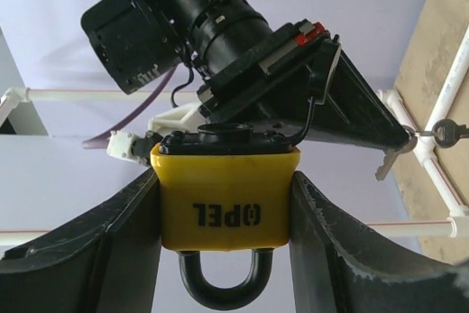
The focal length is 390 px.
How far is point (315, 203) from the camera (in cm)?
11.0
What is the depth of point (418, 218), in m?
0.85
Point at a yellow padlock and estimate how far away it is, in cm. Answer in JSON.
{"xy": [224, 167], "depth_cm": 12.3}
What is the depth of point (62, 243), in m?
0.08
